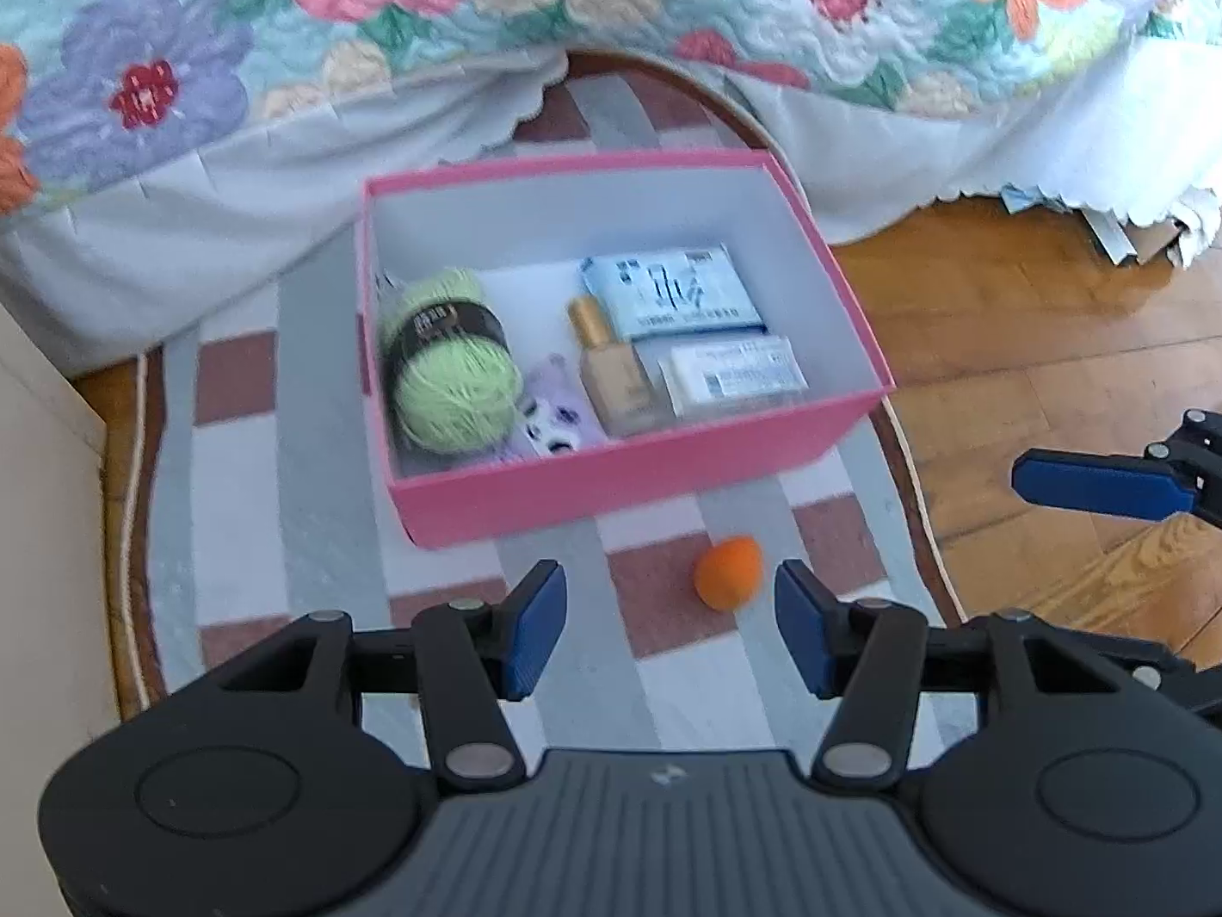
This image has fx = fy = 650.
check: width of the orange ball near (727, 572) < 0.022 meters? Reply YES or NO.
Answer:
NO
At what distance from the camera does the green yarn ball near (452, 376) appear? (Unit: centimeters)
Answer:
32.8
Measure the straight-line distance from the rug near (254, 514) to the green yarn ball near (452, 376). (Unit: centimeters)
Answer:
16.9
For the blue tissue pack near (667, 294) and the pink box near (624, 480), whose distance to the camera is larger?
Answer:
blue tissue pack
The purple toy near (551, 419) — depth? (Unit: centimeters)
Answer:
38.3
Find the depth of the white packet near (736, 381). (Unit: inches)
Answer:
15.9
